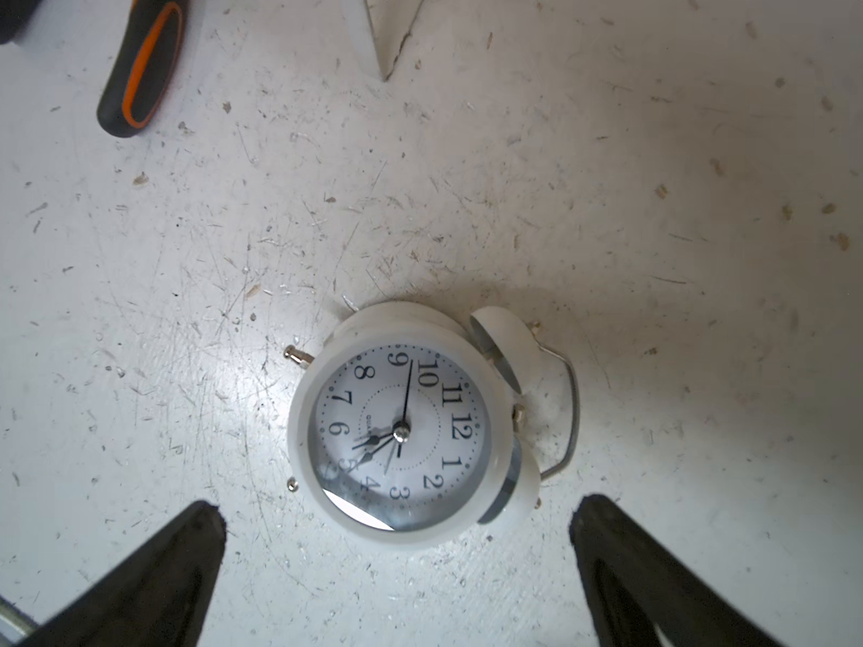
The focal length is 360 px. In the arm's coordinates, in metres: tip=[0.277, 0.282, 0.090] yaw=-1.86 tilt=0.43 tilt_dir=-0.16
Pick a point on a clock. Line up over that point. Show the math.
Clock: pixel (413, 463)
Spot straight below the gripper: (400, 454)
Gap right in the image ≈ 0.005 m
Gap up in the image ≈ -0.003 m
Image right, in the arm's axes = (cos(yaw), sin(yaw)) = (cos(-1.86), sin(-1.86)) = (-0.285, -0.958)
Image up, in the arm's axes = (-sin(yaw), cos(yaw)) = (0.958, -0.285)
Move = gap right · image right + gap up · image up = 0.005 · (-0.285, -0.958) + (-0.003) · (0.958, -0.285) = (-0.004, -0.004) m
Goal = tip + move = (0.277, 0.282) + (-0.004, -0.004) = (0.273, 0.278) m
Length of the move = √((-0.004)² + (-0.004)²) = 0.006 m
Lined up before the move (within 0.02 m)? 0.006 < 0.02, so yes
